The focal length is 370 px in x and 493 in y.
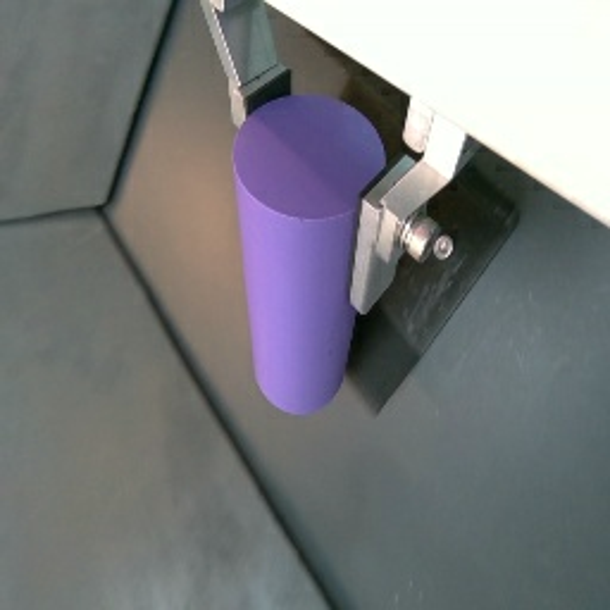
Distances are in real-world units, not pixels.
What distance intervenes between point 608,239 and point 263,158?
0.172 m

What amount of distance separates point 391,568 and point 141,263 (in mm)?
290

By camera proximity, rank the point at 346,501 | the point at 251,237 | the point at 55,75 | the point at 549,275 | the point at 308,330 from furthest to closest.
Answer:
the point at 55,75 → the point at 346,501 → the point at 549,275 → the point at 308,330 → the point at 251,237

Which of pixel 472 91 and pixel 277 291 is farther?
pixel 277 291

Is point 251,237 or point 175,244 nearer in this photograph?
point 251,237

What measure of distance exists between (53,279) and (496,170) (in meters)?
0.373

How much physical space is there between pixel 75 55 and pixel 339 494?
13.56 inches

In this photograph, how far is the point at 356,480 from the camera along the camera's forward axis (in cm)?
25.7

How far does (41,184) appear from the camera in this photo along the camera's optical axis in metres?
0.359

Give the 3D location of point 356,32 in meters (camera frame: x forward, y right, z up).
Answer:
(0.078, 0.012, 0.043)

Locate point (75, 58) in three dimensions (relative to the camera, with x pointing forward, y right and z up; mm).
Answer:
(314, -190, 158)

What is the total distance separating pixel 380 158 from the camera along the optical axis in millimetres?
124

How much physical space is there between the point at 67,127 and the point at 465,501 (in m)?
0.394

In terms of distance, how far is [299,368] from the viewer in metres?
0.168

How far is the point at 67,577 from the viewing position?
267 millimetres

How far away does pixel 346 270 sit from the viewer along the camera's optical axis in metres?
0.131

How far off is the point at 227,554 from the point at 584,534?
223 mm

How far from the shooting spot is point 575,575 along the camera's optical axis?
0.195 meters

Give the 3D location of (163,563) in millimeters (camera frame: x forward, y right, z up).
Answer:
(271, -99, -143)

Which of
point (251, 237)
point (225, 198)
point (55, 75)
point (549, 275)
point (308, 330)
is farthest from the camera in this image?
point (55, 75)

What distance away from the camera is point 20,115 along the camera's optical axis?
332 millimetres

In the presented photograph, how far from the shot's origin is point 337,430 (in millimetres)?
262

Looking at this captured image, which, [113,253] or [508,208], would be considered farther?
[113,253]
